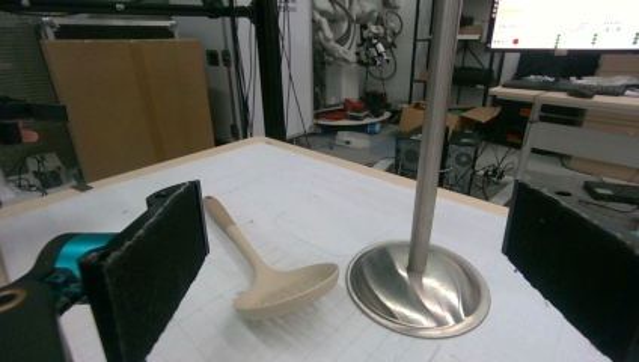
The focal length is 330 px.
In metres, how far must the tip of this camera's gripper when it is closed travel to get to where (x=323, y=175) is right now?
0.512

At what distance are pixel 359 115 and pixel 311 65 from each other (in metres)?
0.668

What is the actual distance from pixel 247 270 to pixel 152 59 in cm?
182.5

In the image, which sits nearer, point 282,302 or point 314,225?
point 282,302

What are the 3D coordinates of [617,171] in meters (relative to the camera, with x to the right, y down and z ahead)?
(1.818, -0.056, 1.986)

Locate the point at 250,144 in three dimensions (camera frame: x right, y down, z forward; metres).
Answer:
(-0.174, -0.092, 0.831)

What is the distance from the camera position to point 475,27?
297.3cm

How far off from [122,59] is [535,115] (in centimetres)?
220.7

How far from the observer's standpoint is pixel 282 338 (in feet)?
0.954

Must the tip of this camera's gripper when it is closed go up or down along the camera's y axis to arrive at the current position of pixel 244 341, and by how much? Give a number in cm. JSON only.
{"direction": "down", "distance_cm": 13.6}

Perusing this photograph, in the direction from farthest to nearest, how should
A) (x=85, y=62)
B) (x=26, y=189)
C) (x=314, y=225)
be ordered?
(x=26, y=189) > (x=85, y=62) > (x=314, y=225)

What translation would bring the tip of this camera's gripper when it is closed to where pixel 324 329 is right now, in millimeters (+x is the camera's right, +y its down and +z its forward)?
(-4, 130, 186)

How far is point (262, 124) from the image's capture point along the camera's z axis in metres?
1.727

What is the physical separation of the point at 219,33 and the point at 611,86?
2.104 m

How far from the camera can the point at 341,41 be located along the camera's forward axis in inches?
117.42

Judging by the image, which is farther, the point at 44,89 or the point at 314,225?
the point at 44,89

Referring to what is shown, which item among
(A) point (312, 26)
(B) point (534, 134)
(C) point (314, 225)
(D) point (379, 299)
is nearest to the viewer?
(D) point (379, 299)

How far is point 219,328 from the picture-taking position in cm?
30.3

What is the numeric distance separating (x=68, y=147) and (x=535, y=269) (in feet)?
8.930

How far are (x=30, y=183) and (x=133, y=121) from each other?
79.1 cm

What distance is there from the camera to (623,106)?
1.154 m

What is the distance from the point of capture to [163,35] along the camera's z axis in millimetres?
2030

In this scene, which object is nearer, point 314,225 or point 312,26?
point 314,225

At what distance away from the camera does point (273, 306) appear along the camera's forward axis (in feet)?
0.836

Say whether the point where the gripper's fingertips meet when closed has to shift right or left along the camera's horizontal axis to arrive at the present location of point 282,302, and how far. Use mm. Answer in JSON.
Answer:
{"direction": "left", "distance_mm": 37}

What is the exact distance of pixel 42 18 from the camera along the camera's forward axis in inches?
67.74

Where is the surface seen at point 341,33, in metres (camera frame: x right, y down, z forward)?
(0.199, -1.334, 2.979)
